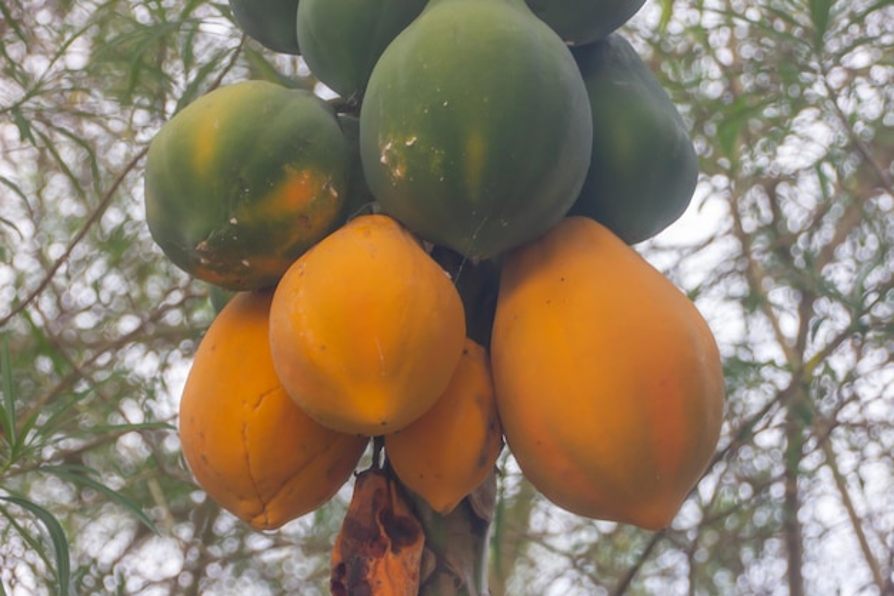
Question: For my depth test, please say which of the ripe orange papaya at (603,378) and the green leaf at (99,488) is the farther object.
Answer: green leaf

Question: For my depth test, please say which of the surface at (583,45) and the surface at (447,79) is the farther object.
Answer: surface at (583,45)

Question: I'd like the distance from the camera to the green papaya at (633,145). In centimetres, please. Digits only.
Answer: 102.8

